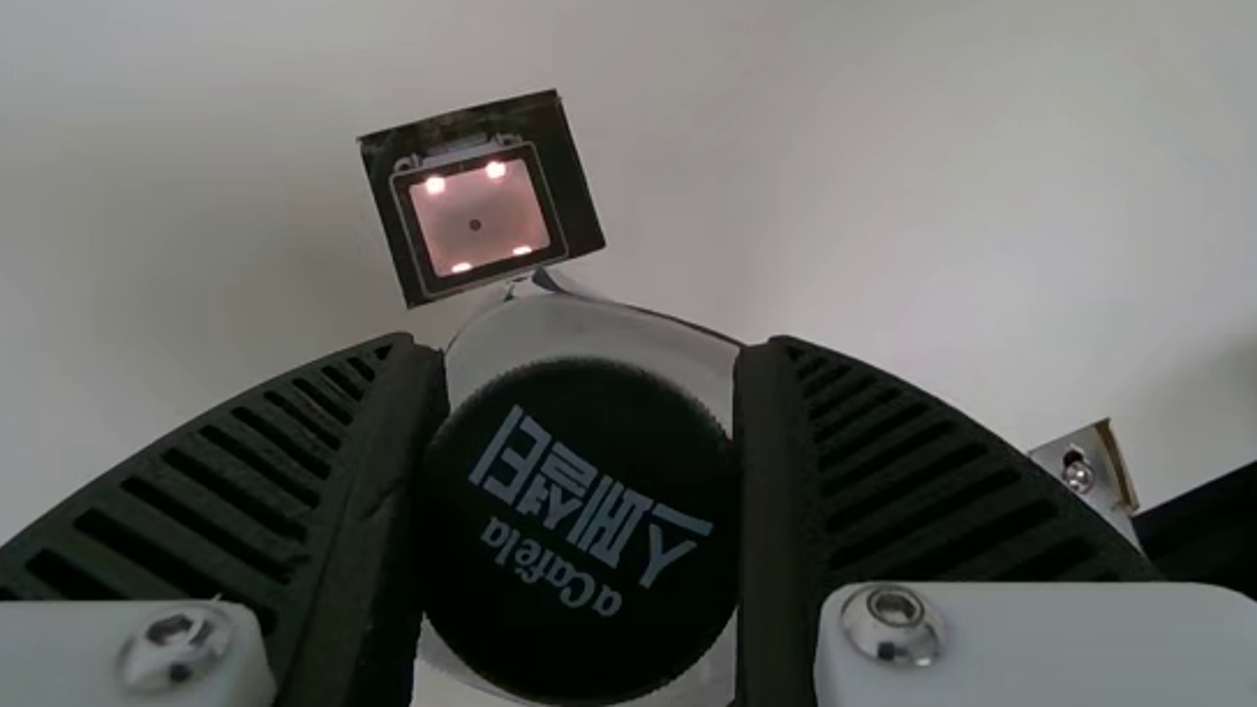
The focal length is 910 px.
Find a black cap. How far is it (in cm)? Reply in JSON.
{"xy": [576, 514], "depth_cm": 10.3}
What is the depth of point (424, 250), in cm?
30.6
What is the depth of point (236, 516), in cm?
8.7
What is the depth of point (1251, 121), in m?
0.380
